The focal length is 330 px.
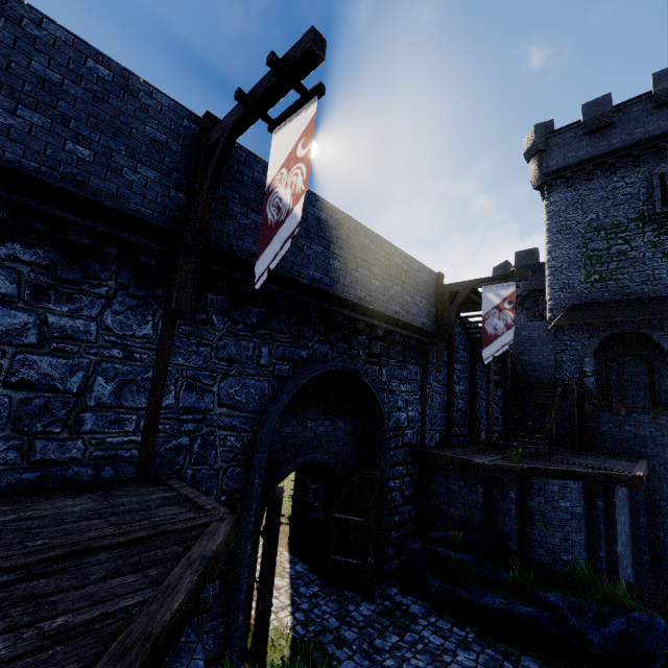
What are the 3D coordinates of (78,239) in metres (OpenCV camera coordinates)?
(-3.99, -1.48, 5.22)

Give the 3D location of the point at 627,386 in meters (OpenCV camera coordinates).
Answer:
(18.54, 3.33, 21.08)

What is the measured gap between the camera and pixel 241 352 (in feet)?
24.9

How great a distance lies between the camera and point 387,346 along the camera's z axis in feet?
38.1

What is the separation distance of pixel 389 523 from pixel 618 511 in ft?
26.4

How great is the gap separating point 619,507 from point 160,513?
1509cm

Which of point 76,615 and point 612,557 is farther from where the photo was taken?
point 612,557

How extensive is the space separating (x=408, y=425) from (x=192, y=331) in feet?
28.3

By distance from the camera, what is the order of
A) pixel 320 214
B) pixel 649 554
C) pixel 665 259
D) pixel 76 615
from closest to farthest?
pixel 76 615
pixel 320 214
pixel 649 554
pixel 665 259

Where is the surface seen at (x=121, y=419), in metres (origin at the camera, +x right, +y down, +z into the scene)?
(-3.69, 1.48, 5.80)

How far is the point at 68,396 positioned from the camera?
5.30 meters

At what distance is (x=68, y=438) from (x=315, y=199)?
7.36 metres

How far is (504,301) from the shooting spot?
37.4 feet

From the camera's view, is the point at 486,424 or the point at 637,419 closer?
the point at 486,424

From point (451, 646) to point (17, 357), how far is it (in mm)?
10528

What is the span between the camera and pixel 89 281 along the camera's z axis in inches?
220

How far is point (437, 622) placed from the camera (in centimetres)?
863

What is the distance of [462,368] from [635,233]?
39.5ft

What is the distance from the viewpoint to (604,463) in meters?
12.8

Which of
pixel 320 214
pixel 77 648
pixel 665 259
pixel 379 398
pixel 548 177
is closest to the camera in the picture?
pixel 77 648

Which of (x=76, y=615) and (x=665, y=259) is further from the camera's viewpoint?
(x=665, y=259)

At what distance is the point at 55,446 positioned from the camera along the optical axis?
5148 millimetres

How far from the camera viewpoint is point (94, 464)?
548 cm
